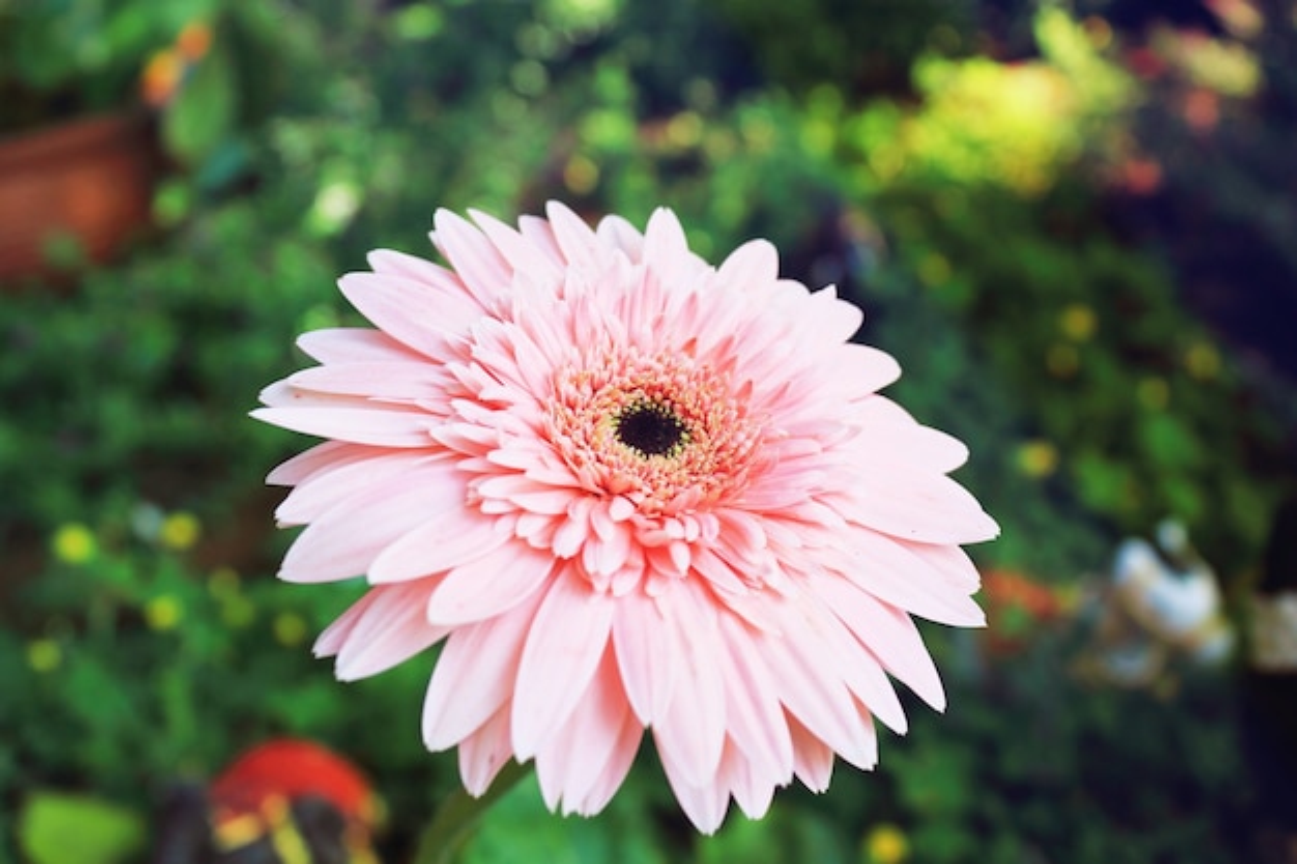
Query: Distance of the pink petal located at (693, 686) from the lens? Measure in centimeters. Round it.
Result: 25cm
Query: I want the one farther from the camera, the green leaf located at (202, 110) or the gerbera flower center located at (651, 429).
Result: The green leaf
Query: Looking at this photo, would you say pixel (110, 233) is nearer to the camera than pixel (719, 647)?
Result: No
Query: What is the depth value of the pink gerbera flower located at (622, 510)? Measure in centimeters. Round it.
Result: 26cm
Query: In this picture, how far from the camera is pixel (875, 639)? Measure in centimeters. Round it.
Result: 25cm
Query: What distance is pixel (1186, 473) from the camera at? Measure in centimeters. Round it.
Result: 78cm
